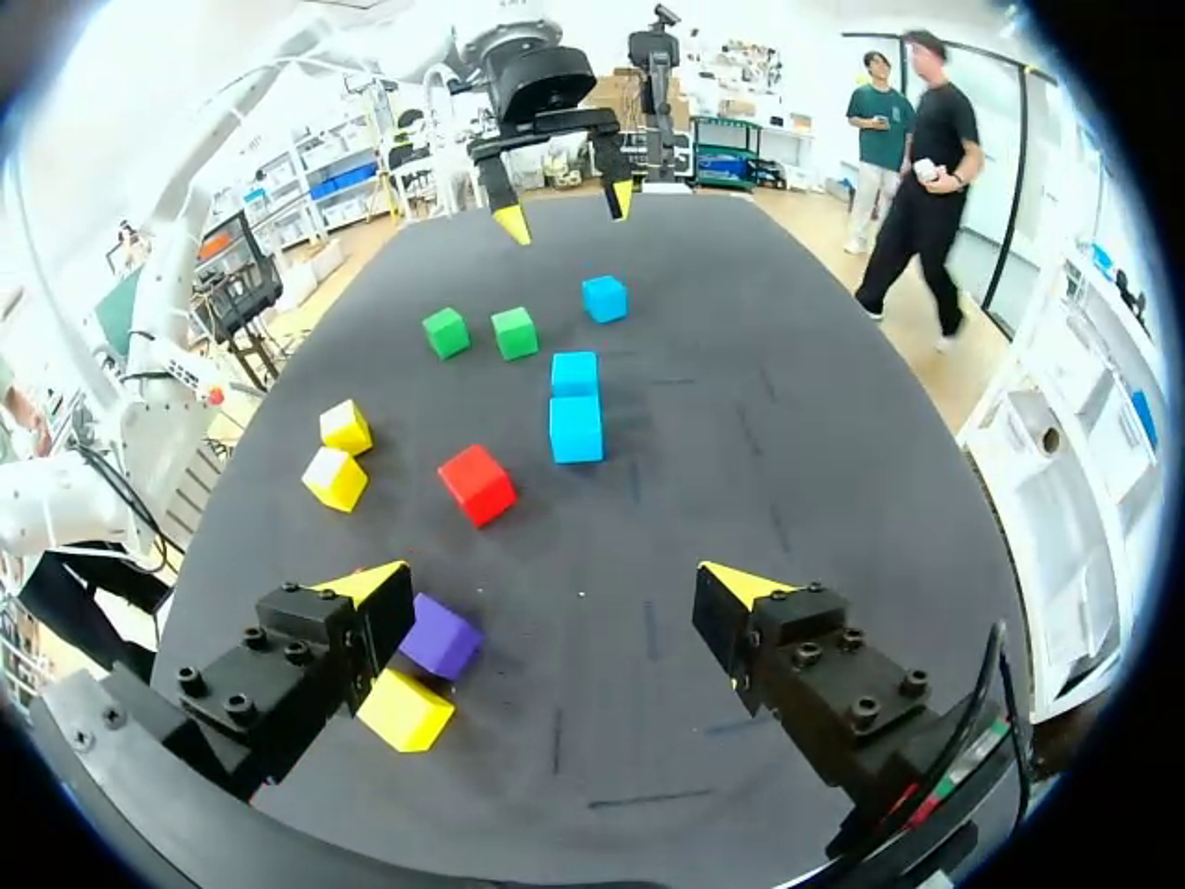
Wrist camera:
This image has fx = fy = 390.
Q1. Would you mind estimating how wide the blue cube located at (578, 439) is, in centimeters?
A1. 2.9 cm.

Q2. Determine whether the yellow cube located at (336, 476) or the green cube located at (511, 325) is closer to the camera.
A2. The yellow cube.

Q3. What is the direct line distance between the green cube located at (511, 325) and the yellow cube located at (336, 476), in centimeters?
A3. 17.9 cm.

Q4. Report the depth value at the blue cube located at (578, 439). [centimeters]
A4. 23.1 cm.

